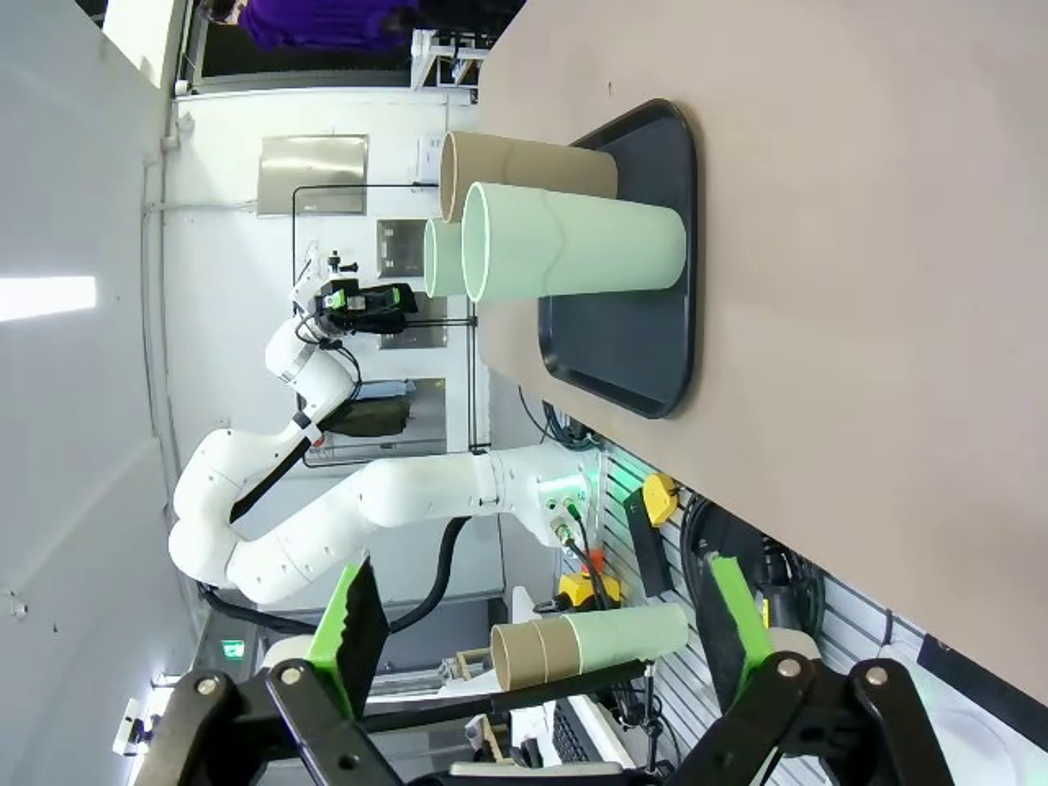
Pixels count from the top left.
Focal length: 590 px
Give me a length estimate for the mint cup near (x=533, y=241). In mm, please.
roughly 172 millimeters

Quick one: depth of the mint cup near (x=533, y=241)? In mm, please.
roughly 388 millimeters

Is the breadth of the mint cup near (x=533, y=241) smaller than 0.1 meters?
yes

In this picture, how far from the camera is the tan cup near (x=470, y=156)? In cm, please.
roughly 47.7 centimeters

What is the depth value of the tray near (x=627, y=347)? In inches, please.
roughly 21.2 inches

